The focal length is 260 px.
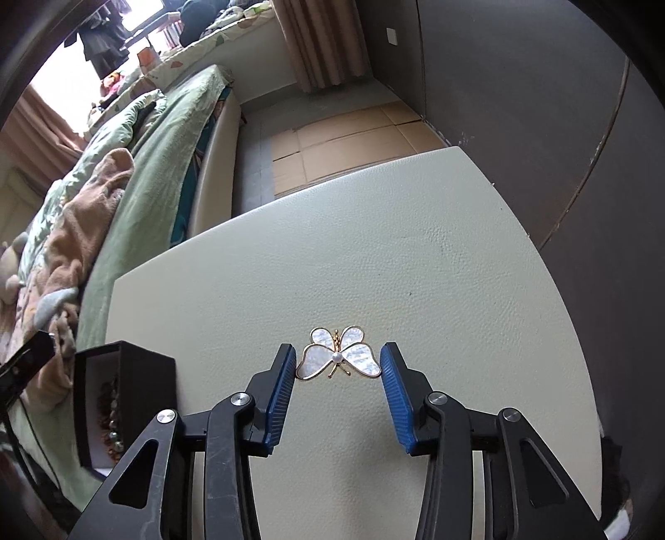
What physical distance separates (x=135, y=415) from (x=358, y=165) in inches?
35.88

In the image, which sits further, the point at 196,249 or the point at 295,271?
the point at 196,249

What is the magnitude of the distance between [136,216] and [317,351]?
1.369 ft

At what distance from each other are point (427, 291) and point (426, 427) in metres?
0.103

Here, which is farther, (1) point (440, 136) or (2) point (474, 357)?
(1) point (440, 136)

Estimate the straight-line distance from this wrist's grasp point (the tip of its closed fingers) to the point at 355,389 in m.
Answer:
0.033

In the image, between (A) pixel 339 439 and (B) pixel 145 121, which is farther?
(B) pixel 145 121

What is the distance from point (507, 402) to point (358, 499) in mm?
108

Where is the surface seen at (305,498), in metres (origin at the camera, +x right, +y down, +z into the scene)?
(-0.019, 0.136, 0.121)

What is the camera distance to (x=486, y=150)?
57.1 centimetres

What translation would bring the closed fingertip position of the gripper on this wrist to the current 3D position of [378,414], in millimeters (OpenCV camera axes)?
(24, 40, 7)

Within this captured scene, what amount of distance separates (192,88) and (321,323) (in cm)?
107.5

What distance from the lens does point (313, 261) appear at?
0.189 m

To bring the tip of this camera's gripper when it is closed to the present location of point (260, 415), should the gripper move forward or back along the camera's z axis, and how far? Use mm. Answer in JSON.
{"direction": "back", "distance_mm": 55}

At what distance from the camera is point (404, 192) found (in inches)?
7.63

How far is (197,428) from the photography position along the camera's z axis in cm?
6.5

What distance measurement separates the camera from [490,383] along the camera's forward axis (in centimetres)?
12.5

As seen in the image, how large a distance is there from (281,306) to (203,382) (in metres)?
0.089

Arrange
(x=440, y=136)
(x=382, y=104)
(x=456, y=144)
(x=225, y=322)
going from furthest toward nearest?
1. (x=382, y=104)
2. (x=440, y=136)
3. (x=456, y=144)
4. (x=225, y=322)

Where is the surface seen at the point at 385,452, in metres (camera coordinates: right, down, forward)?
(0.029, 0.098, 0.125)

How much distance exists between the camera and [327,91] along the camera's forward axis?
3.871ft

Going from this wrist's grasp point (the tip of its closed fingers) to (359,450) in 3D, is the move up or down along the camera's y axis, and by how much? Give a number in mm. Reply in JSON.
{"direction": "down", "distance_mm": 61}

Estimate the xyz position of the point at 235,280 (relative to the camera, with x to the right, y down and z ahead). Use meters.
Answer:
(-0.082, -0.005, 0.200)

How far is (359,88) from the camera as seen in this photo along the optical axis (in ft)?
3.690

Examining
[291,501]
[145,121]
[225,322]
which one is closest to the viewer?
[291,501]

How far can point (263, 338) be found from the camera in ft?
0.569

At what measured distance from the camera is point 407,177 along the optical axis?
0.200 meters
